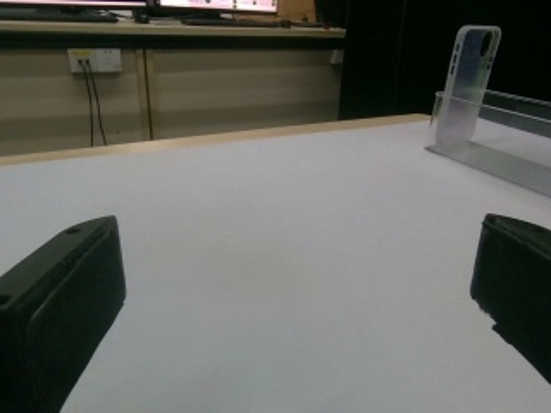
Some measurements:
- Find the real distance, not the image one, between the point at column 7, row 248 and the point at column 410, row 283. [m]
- Approximately 0.278 metres.
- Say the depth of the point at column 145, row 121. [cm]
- Roughly 147.6 centimetres from the viewpoint.
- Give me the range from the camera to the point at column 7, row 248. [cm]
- I'd say 25.1 centimetres.
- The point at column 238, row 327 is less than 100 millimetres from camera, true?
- No
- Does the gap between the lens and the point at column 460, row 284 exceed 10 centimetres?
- Yes
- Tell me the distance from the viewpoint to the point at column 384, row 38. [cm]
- Depth: 136.4 centimetres.
